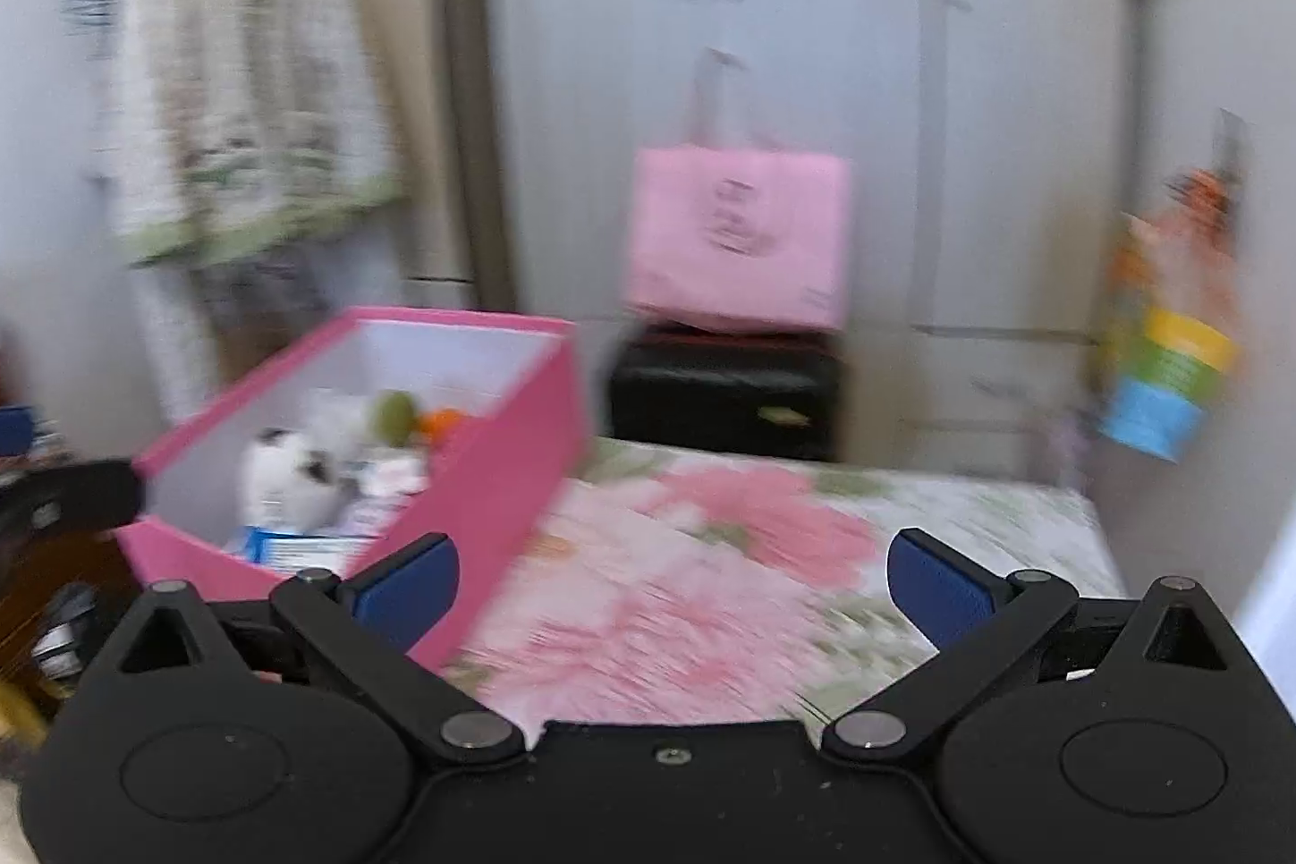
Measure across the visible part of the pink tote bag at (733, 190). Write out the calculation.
Physical size ~ 32.1 cm
Edge pixels: (634, 183), (850, 200)
Apparent size = sqrt((850 - 634)**2 + (200 - 183)**2) = 217 px
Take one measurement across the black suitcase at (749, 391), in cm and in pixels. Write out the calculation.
Physical size ~ 33.2 cm
Edge pixels: (609, 380), (840, 399)
Apparent size = sqrt((840 - 609)**2 + (399 - 380)**2) = 232 px
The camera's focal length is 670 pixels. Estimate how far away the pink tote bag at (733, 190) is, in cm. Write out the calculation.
Distance from the camera = focal length * physical size / apparent size = 670 * 32.1 / 217 = 99.1 cm
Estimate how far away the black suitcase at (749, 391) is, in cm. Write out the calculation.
Distance from the camera = focal length * physical size / apparent size = 670 * 33.2 / 232 = 95.9 cm
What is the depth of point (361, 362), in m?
0.52
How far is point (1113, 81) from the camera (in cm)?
81.4
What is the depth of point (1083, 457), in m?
0.99
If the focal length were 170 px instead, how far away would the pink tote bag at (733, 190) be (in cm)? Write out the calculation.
Distance from the camera = focal length * physical size / apparent size = 170 * 32.1 / 217 = 25.1 cm
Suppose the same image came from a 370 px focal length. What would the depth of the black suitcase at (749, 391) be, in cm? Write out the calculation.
Distance from the camera = focal length * physical size / apparent size = 370 * 33.2 / 232 = 52.9 cm
